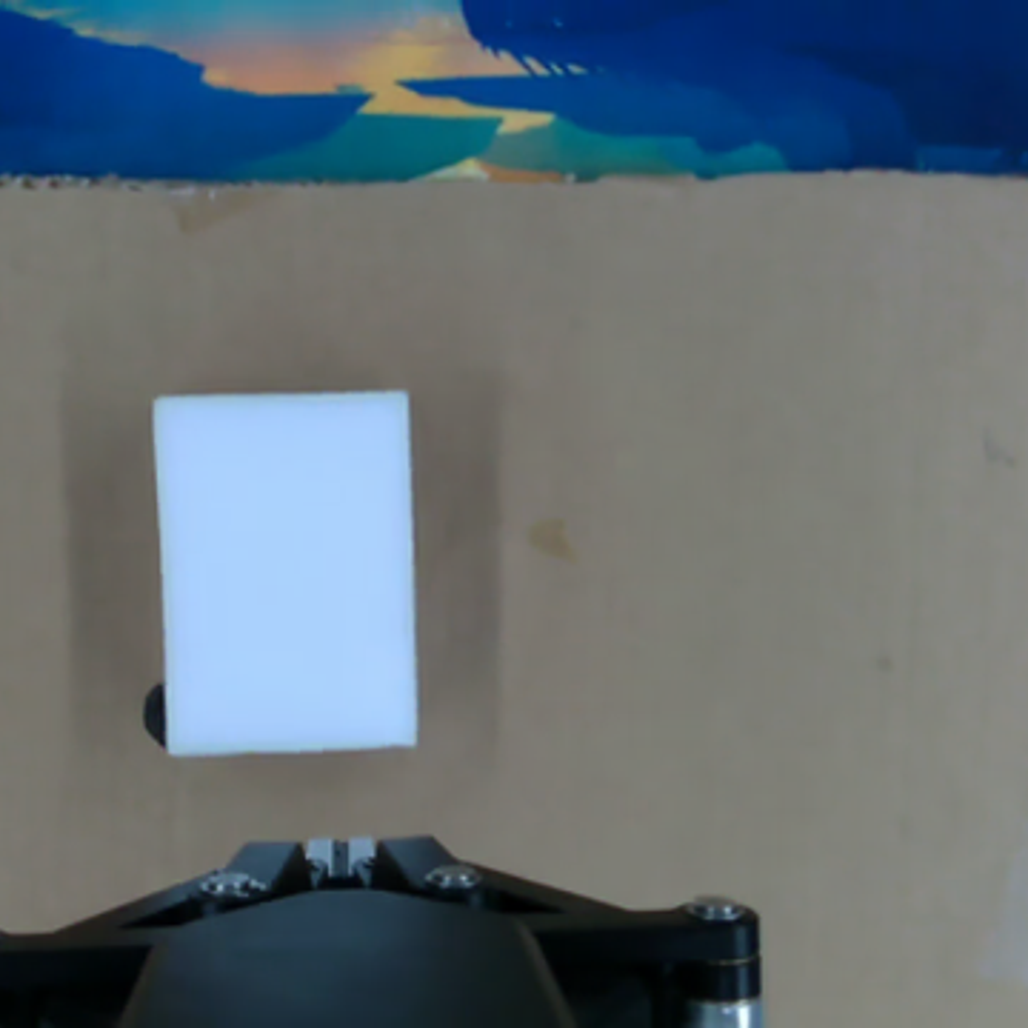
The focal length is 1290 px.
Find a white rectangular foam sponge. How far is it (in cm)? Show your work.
Pixel: (281, 572)
Edges: (280, 394), (293, 751)
Size in the image = √((293 - 280)² + (751 - 394)²) = 357 px
True size ≈ 9.8 cm
Depth = focal length · true size / size in the image = 1290 · 9.8 / 357 = 35.4 cm
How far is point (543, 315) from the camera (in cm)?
38.1
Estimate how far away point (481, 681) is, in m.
0.390
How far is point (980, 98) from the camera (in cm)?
38.6
